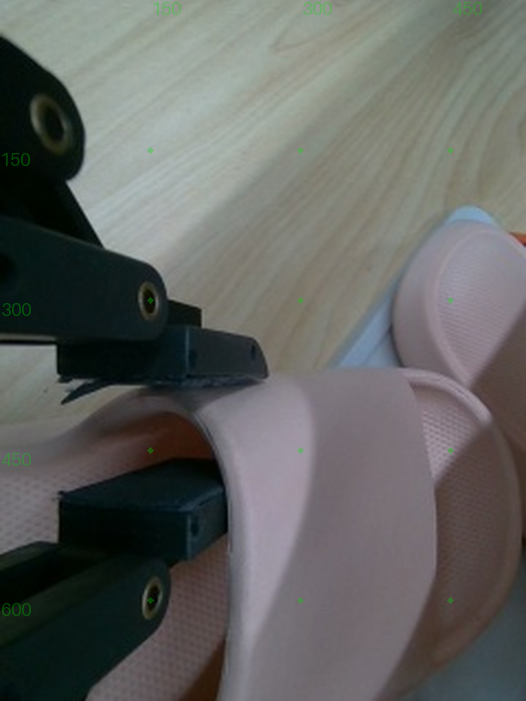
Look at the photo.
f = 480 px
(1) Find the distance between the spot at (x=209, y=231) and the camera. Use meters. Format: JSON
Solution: {"estimate_m": 0.215}
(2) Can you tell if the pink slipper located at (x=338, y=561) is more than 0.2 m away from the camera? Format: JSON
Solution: {"estimate": false}
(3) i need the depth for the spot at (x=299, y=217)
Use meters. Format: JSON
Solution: {"estimate_m": 0.233}
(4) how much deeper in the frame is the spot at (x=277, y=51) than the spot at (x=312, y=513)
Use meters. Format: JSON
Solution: {"estimate_m": 0.150}
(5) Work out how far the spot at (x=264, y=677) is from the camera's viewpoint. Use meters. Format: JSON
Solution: {"estimate_m": 0.079}
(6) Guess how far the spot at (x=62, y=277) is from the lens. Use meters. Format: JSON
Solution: {"estimate_m": 0.054}
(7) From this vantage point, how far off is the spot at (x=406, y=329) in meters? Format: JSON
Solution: {"estimate_m": 0.214}
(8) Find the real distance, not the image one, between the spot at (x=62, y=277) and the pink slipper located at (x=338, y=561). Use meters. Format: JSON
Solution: {"estimate_m": 0.075}
